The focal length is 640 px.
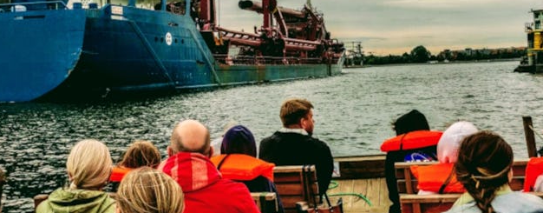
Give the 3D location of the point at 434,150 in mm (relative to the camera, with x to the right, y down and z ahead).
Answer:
(1112, 301, 4484)

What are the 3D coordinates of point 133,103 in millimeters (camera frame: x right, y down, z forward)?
(-4980, -122, 22892)

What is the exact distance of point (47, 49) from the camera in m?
22.3

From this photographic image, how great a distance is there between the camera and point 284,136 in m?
4.37

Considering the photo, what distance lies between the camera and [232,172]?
3.36 metres

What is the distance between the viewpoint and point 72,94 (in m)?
23.3

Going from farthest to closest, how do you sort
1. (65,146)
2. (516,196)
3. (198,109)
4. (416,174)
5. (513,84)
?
(513,84) → (198,109) → (65,146) → (416,174) → (516,196)

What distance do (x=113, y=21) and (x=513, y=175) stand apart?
21248 mm

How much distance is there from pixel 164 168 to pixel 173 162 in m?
0.05

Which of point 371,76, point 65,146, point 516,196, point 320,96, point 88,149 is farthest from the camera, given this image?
point 371,76

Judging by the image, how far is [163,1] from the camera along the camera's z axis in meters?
30.5

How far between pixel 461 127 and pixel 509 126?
45.6ft

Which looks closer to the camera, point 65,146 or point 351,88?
point 65,146

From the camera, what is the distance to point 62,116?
18.5m

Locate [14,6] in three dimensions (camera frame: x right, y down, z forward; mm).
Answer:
(-9930, -3844, 24183)

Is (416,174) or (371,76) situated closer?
(416,174)

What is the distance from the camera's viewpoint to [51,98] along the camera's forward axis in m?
23.0

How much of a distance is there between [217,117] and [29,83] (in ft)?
27.6

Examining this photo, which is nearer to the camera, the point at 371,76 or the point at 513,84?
the point at 513,84

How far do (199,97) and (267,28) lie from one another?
2205 centimetres

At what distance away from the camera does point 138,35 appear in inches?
1000

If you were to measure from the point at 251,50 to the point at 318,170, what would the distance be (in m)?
46.5

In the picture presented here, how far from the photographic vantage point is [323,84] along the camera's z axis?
4322 cm
